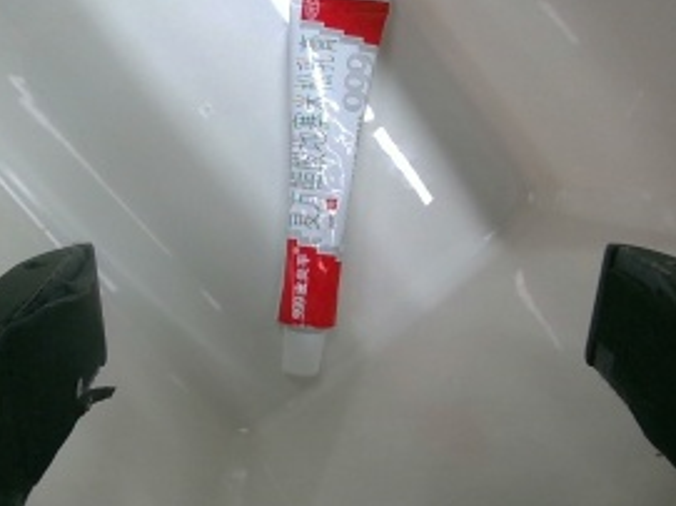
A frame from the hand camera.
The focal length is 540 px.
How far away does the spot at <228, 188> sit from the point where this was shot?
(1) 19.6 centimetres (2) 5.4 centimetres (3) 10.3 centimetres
(1)

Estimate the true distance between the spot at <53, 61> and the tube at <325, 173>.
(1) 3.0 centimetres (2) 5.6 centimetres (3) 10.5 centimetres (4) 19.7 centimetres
(3)

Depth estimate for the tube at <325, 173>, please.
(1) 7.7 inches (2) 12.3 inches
(1)

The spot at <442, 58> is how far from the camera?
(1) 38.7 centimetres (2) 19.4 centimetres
(2)

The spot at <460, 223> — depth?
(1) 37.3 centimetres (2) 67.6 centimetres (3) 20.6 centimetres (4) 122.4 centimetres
(3)

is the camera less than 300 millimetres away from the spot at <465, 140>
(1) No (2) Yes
(2)

